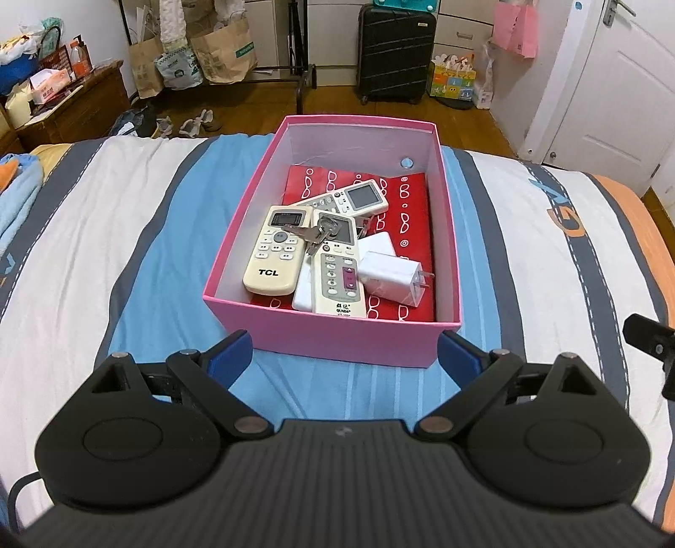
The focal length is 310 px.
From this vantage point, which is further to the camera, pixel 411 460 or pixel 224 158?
pixel 224 158

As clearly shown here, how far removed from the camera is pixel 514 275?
37.1cm

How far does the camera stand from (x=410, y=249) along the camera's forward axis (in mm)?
357

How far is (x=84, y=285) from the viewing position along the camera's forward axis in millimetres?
337

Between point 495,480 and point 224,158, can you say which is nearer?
point 495,480

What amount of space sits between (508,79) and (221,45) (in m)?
1.42

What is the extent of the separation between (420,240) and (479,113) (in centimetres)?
158.2

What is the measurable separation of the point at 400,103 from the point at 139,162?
1383mm

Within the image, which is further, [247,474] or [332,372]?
[332,372]

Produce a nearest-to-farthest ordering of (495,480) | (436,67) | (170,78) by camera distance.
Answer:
(495,480) → (170,78) → (436,67)

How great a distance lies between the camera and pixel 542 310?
338 mm

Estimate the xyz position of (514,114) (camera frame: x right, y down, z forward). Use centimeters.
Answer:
(86.2, -73.2, 127.1)

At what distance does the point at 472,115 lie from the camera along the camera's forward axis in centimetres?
149.5

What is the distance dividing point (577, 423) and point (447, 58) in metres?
1.86

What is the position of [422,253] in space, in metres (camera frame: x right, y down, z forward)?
(0.092, -0.009, 0.350)

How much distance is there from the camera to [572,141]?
1.12 m

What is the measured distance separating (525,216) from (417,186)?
0.614 ft

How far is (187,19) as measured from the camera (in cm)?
115.2

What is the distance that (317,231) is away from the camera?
34.2 centimetres

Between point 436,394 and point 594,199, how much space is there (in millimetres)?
511

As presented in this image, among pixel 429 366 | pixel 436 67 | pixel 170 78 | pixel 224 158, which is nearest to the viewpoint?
pixel 429 366

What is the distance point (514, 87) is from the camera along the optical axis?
1227 mm

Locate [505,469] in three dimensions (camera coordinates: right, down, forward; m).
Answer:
(0.031, 0.039, 0.044)
